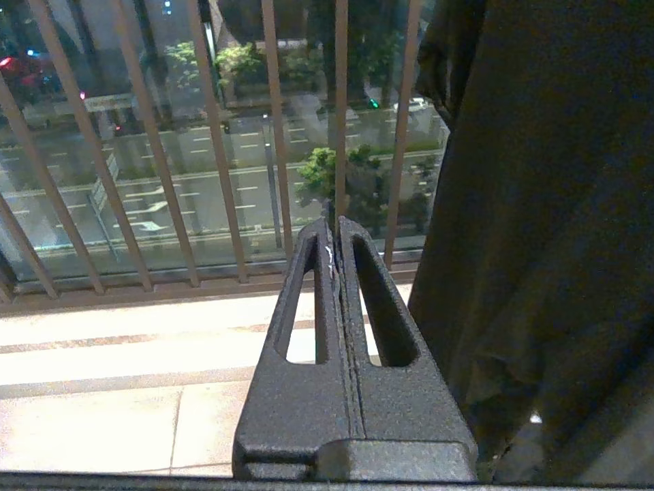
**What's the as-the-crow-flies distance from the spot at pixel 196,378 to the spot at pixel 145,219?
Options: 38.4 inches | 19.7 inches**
19.7 inches

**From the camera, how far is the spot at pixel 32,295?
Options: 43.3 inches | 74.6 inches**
43.3 inches

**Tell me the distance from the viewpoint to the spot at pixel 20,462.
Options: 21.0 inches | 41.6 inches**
41.6 inches

